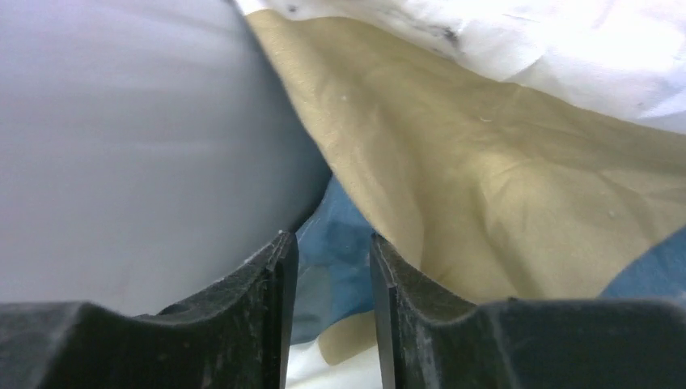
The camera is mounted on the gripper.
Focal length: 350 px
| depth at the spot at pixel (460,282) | 179 mm |
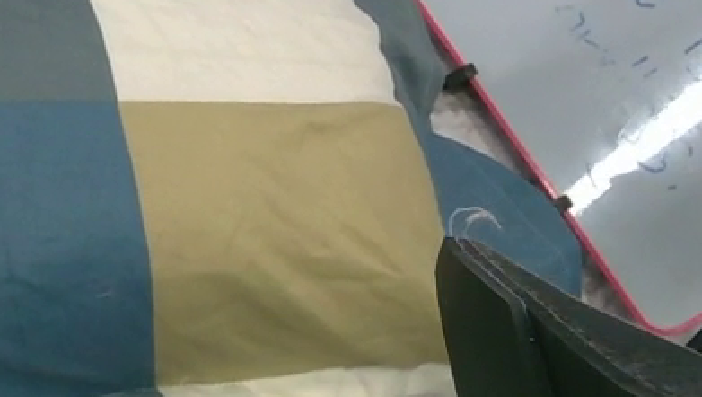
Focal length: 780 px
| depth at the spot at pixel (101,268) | 321 mm |
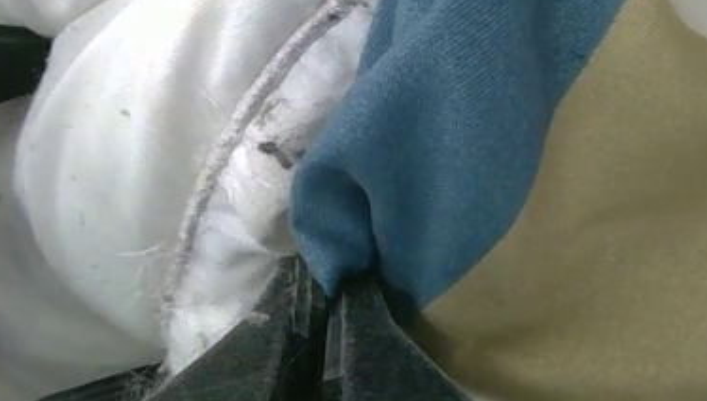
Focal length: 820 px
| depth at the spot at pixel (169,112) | 139 mm |
